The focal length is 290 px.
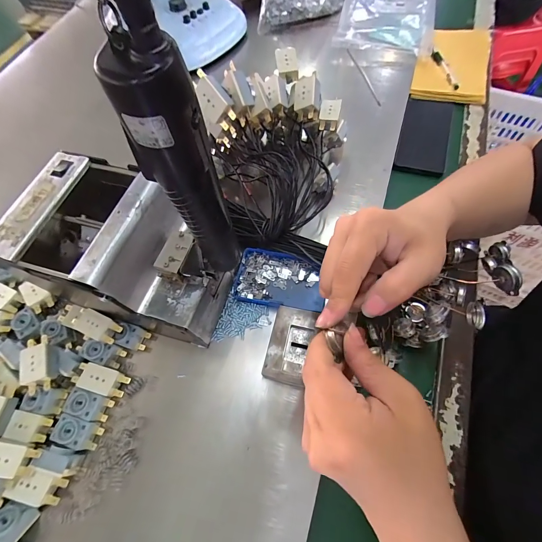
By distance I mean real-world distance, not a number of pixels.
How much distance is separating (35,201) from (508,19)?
5.345 ft

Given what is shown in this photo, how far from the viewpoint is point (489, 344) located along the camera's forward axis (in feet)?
1.019

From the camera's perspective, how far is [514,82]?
125.7 cm

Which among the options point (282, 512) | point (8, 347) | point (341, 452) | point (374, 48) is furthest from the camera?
point (374, 48)

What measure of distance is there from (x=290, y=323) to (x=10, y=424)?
311 millimetres

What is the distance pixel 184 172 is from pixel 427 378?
1.096 feet

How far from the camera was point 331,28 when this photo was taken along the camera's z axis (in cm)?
62.3

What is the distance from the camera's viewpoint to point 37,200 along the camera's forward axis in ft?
0.903

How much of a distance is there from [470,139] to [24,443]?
0.733 metres

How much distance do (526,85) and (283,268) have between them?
1654mm

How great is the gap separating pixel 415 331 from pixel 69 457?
38.4cm

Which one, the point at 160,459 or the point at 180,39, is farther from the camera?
the point at 180,39

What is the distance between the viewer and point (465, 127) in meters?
0.506

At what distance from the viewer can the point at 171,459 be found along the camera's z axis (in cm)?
29.6

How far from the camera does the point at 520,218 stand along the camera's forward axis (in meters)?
0.327

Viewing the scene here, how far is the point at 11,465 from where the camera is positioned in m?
0.274

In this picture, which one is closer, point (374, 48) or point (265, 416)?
point (265, 416)

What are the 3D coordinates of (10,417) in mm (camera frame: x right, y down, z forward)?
(-276, 157, 314)

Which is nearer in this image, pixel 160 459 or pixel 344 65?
pixel 160 459

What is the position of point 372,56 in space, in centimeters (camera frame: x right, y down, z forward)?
(20.1, -41.7, 57.8)

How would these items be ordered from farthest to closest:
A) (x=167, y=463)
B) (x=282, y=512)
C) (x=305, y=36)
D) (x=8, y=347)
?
(x=305, y=36) > (x=8, y=347) > (x=167, y=463) > (x=282, y=512)

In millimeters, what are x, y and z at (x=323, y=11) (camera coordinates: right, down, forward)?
(117, -569, 659)

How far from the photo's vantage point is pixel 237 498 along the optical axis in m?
0.274
